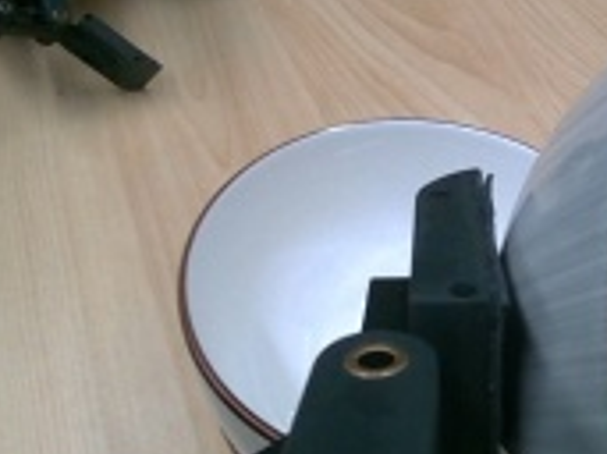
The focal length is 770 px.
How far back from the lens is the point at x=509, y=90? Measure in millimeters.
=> Approximately 355 millimeters.
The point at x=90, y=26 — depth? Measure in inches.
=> Approximately 14.2 inches.
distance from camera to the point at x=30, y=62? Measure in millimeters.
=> Approximately 412 millimeters.
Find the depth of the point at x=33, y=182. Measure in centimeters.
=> Approximately 36.0 centimeters.
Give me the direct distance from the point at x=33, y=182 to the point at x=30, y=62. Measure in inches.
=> Approximately 3.3 inches.
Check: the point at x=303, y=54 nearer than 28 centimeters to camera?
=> No.
